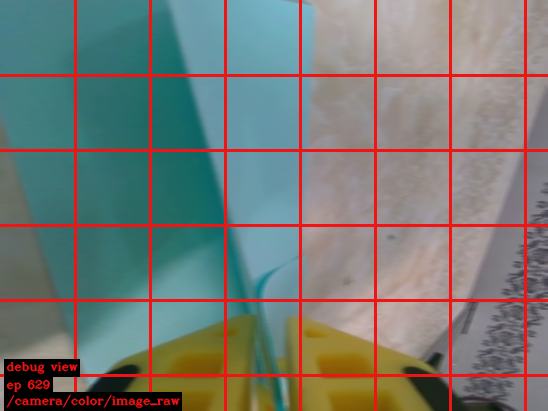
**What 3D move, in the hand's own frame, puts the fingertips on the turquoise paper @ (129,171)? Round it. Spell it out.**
Four centimetres left; four centimetres up; one centimetre forward

